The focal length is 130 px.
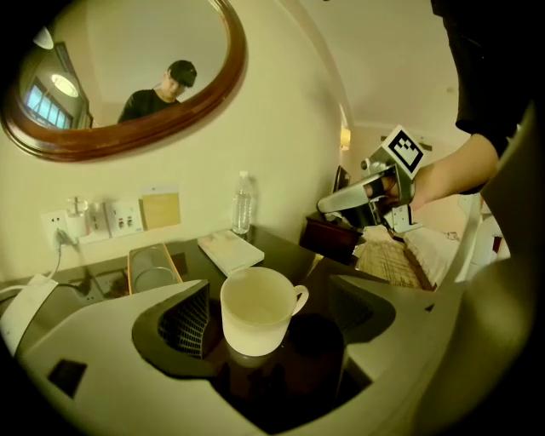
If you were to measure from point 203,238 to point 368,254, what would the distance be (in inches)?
100.92

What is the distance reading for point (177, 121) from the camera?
24.1cm

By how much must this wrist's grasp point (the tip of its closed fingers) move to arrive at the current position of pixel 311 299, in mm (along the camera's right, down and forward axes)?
(77, 111, 112)

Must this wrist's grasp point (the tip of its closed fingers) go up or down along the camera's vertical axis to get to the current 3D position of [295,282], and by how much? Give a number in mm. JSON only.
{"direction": "down", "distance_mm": 94}

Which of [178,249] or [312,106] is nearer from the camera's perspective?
[178,249]

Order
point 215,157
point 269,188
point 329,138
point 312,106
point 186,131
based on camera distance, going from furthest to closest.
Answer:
1. point 329,138
2. point 312,106
3. point 269,188
4. point 215,157
5. point 186,131

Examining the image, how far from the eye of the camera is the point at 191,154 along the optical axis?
0.321 m

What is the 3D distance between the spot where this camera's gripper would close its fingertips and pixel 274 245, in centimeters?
30.6

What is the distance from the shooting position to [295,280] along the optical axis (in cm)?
27.0

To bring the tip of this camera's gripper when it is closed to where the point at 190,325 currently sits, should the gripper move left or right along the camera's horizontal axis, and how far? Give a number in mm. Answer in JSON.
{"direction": "left", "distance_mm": 65}

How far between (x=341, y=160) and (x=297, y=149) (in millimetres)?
1833

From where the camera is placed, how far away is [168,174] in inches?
11.31

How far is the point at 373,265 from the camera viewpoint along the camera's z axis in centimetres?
157.0

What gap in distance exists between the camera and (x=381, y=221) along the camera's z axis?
0.180 meters

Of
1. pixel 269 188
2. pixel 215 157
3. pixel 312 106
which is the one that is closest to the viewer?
pixel 215 157

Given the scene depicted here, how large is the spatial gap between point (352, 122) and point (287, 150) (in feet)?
11.973

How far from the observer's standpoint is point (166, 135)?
0.775 feet

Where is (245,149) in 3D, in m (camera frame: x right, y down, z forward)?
(-0.088, -0.260, 0.465)

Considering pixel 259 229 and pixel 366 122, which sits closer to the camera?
pixel 259 229

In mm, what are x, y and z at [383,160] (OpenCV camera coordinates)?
(172, -83, 145)

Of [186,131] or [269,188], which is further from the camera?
[269,188]

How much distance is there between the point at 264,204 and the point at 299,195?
0.399 meters

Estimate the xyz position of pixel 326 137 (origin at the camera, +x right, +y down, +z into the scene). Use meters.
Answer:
(0.617, -0.835, 1.174)

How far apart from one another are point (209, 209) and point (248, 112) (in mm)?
400

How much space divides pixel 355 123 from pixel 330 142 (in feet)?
8.946

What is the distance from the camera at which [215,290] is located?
0.702 feet

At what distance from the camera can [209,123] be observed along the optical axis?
0.329 meters
